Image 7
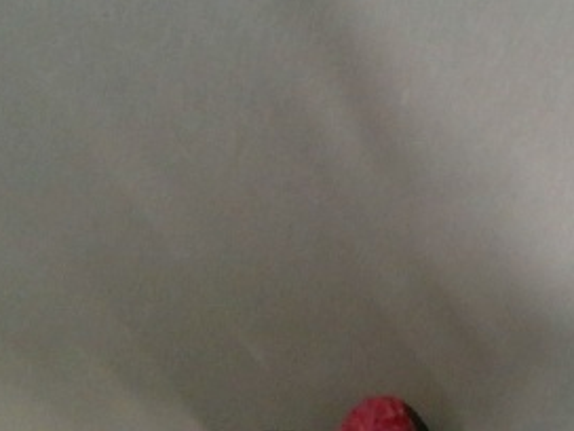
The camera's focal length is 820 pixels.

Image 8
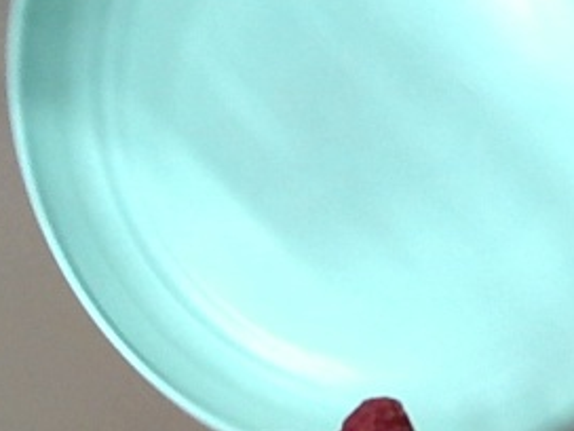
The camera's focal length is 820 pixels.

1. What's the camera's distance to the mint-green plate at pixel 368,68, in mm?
228
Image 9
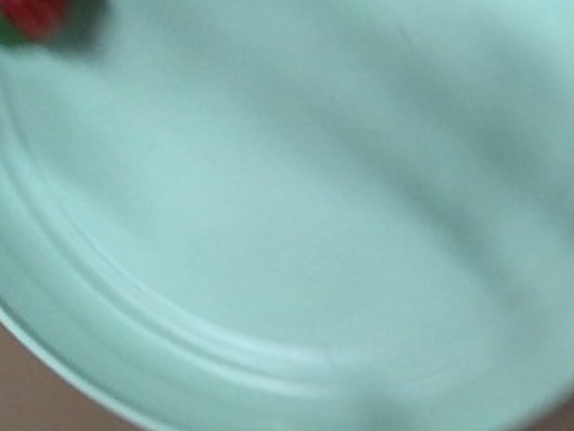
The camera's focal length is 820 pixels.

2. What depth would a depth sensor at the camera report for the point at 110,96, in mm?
221
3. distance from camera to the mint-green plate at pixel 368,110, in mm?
195
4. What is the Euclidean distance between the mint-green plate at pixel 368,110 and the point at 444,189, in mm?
26
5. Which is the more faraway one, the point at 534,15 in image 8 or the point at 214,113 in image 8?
point at 214,113 in image 8
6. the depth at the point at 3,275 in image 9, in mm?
237
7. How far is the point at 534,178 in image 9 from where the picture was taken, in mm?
184
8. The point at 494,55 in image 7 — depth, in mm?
138
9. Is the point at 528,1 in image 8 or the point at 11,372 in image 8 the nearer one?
point at 528,1 in image 8
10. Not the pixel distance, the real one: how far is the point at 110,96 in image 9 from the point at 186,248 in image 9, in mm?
45
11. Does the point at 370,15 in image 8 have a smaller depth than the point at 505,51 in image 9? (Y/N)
N
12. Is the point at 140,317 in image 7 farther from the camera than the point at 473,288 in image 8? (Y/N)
N
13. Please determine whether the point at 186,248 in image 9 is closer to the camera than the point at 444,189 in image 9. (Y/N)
N
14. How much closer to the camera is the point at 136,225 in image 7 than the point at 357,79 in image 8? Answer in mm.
67
